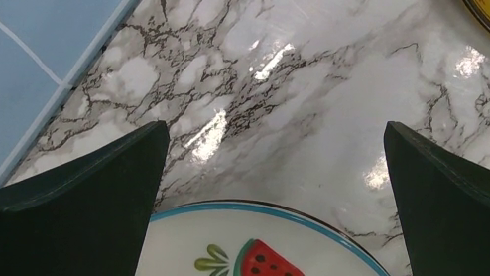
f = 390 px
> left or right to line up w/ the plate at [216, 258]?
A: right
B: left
B
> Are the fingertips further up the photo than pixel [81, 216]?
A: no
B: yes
B
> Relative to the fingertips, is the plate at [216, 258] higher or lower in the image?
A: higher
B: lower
B
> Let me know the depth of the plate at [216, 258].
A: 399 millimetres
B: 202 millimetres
B
